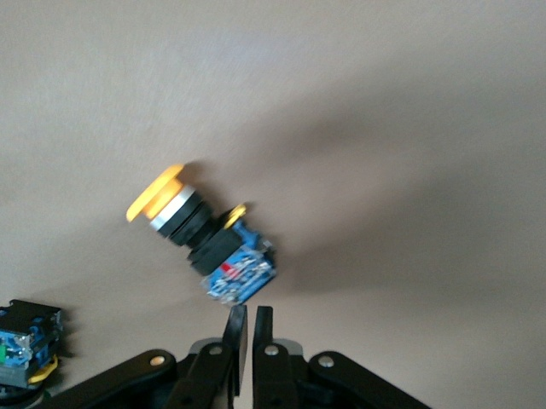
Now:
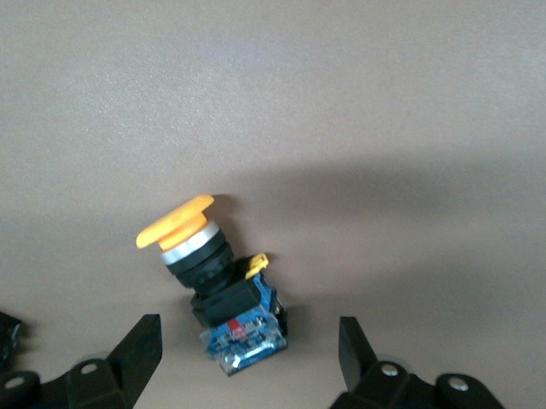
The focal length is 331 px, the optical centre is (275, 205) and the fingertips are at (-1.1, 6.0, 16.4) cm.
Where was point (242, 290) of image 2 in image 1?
[225, 236]
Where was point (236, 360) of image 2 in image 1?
[237, 296]
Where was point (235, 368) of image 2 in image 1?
[238, 303]
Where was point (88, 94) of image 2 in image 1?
[54, 101]
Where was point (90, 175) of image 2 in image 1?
[77, 173]
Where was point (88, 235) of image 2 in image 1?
[92, 224]
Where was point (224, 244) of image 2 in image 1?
[202, 202]
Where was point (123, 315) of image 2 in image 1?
[140, 285]
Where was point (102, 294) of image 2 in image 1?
[118, 271]
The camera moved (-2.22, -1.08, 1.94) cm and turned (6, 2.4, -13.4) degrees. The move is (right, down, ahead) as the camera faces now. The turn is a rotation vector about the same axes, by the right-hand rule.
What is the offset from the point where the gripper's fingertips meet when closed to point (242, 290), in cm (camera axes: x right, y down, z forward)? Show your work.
Match in image 1: (225, 236)
Lens distortion: small
With the camera's turn undone = (225, 236) rotated by (-6, -2.4, 13.4) degrees = (200, 257)
Disparity in x = 200 - 242 = -42 px
Pixels from centre = 200 - 275 = -75 px
Depth = (focal length × move right - pixels from centre × move ahead) / disparity = (331 × (-2.22) - (-75) × 1.94) / (-42) = (-734.82 - (-145.5)) / (-42) = -589.32 / (-42) = 14.0 cm
Right of the camera = (x - centre x) × depth / focal length = (242 - 275) × 14.0 / 331 = -1.4 cm
Down from the camera = (y - centre y) × depth / focal length = (290 - 205) × 14.0 / 331 = 3.6 cm
Offset = (right, down, depth) - fingertips = (-1.4, 3.6, 14.0) - (-1.1, 6.0, 16.4) = (-0.3, -2.4, -2.4) cm
Between the fingers? no
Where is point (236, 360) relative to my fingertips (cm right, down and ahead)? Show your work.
Match in image 1: (237, 296)
Lens distortion: small
With the camera's turn undone = (237, 296) rotated by (-6, -2.4, 13.4) degrees = (196, 321)
Disparity in x = 196 - 236 = -40 px
Pixels from centre = 196 - 275 = -79 px
Depth = (focal length × move right - pixels from centre × move ahead) / disparity = (331 × (-2.22) - (-79) × 1.94) / (-40) = (-734.82 - (-153.26)) / (-40) = -581.56 / (-40) = 14.5 cm
Right of the camera = (x - centre x) × depth / focal length = (236 - 275) × 14.5 / 331 = -1.7 cm
Down from the camera = (y - centre y) × depth / focal length = (360 - 205) × 14.5 / 331 = 6.8 cm
Offset = (right, down, depth) - fingertips = (-1.7, 6.8, 14.5) - (-1.1, 6.0, 16.4) = (-0.6, 0.8, -1.9) cm
Between the fingers? yes
